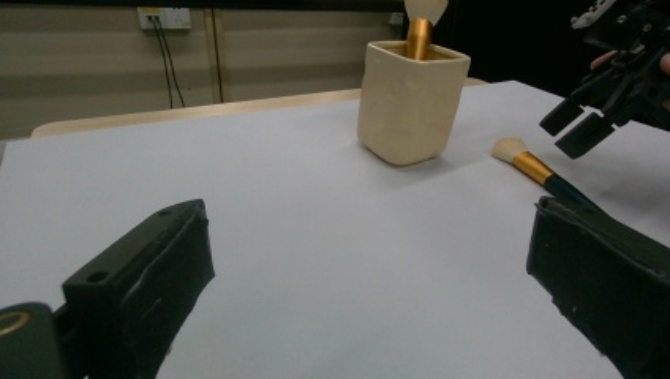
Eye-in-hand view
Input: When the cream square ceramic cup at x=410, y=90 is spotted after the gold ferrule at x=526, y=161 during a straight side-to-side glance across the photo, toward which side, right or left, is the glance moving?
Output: left
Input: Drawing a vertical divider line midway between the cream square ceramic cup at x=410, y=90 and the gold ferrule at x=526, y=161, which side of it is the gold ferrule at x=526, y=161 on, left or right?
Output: right
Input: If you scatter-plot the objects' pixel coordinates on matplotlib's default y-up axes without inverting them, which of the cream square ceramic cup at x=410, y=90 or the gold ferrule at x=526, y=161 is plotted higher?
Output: the gold ferrule
